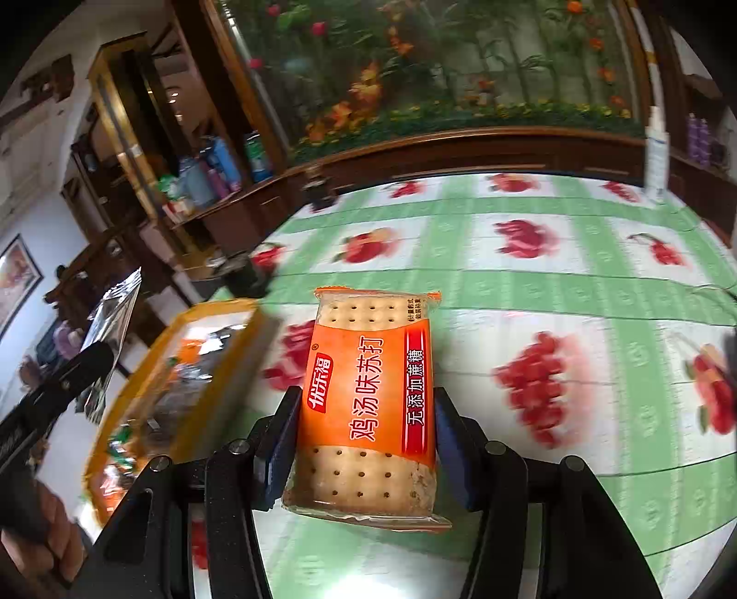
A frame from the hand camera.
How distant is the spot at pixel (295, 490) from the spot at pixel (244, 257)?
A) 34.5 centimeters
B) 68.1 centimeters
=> A
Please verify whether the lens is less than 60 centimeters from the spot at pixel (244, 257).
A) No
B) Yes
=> B
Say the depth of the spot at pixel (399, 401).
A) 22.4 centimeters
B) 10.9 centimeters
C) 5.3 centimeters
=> B
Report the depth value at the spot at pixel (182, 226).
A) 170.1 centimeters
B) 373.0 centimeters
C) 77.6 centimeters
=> A
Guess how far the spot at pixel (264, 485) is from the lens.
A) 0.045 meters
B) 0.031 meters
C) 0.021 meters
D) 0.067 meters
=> D
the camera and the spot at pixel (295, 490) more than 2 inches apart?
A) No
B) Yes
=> B
